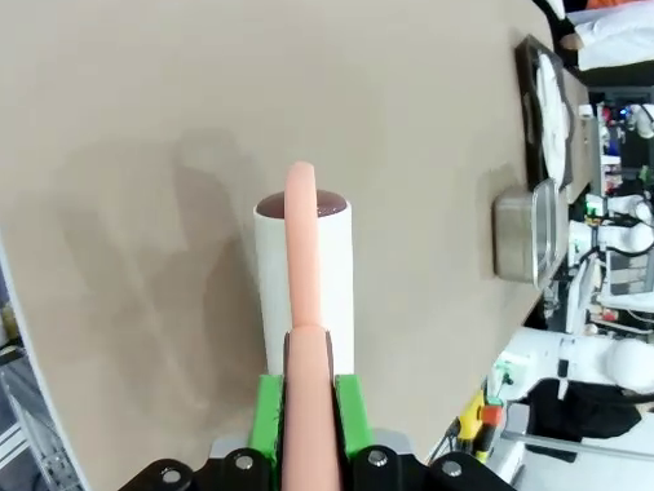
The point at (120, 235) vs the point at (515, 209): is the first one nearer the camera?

yes

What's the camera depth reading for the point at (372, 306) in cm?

The camera is separated from the point at (372, 306) by 34.5 centimetres.

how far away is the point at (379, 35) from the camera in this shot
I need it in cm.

From where the picture was taken, the point at (379, 35) is about 34.4 centimetres away.

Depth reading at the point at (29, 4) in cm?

Relative to the camera, the point at (29, 4) sits at a depth of 14.1 centimetres.

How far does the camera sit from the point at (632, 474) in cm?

The estimated depth of the point at (632, 474) from the camera is 248.7 centimetres.

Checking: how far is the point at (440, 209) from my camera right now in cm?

The camera's distance to the point at (440, 209) comes out to 43.6 centimetres.

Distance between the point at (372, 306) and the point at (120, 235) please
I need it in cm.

Taking depth into account, the point at (372, 306) and the point at (120, 235) are 20.7 centimetres apart.

